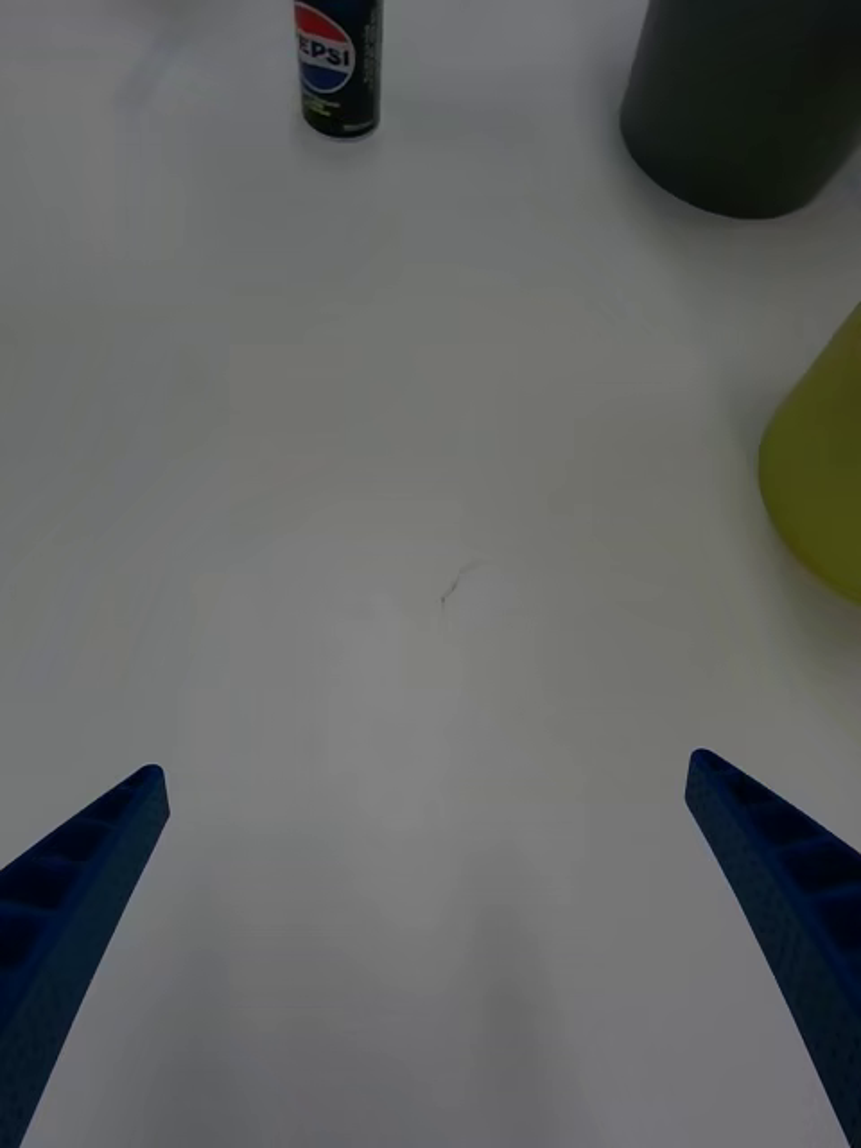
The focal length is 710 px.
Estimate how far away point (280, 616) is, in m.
0.333
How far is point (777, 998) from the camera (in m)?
0.299
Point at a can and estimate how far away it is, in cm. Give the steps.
Location: (339, 54)
Opposite edges: (300, 69), (379, 69)
Apparent size = 379 - 300 = 79 px
Real size ≈ 4.8 cm
Distance = focal length · real size / apparent size = 710 · 4.8 / 79 = 43.1 cm
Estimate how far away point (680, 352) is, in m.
0.429
